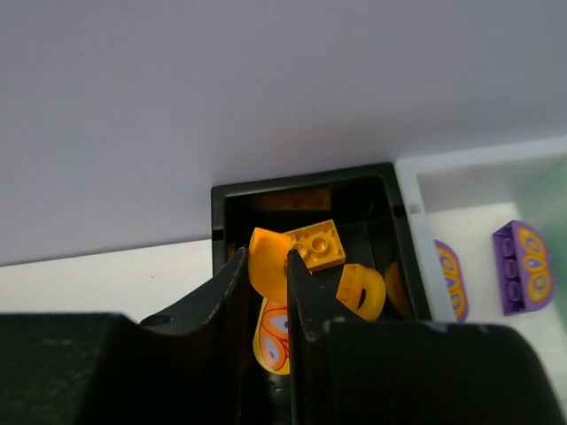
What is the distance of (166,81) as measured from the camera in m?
0.15

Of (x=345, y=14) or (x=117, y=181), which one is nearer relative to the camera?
(x=345, y=14)

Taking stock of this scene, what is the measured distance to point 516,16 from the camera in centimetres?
13.5

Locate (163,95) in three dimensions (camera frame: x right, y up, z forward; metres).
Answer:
(-0.053, 0.053, 0.154)

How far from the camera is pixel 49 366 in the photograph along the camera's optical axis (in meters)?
0.03

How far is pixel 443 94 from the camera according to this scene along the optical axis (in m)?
0.17

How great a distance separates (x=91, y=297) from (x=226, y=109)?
0.22 meters

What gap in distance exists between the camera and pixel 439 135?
0.671ft

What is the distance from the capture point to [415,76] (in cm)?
16.0

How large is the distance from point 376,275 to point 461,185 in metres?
0.09

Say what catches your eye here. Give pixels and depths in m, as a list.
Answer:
- black bin [301, 177]: 0.227 m
- white bin [416, 173]: 0.219 m

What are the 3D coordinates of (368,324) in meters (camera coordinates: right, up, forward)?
(0.008, -0.011, 0.033)

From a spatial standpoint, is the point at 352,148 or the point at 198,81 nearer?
the point at 198,81

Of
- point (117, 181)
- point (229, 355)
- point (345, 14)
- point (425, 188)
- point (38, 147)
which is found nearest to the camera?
point (229, 355)

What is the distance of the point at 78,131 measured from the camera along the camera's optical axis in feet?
0.56

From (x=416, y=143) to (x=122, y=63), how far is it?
0.536 ft

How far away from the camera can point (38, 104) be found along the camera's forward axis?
5.94 inches

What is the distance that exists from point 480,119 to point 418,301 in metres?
0.11
